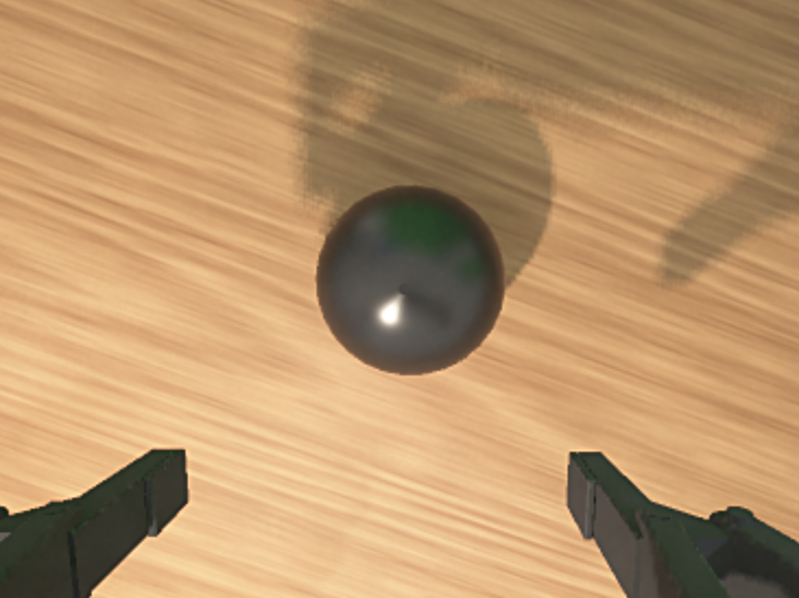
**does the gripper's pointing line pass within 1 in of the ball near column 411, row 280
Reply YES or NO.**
NO

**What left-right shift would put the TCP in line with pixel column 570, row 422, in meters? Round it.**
Right 0.07 m

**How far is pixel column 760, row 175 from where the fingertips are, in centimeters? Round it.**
18 cm

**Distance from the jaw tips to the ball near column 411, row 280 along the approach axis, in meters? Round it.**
0.02 m

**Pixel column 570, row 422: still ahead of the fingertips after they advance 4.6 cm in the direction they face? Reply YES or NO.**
YES

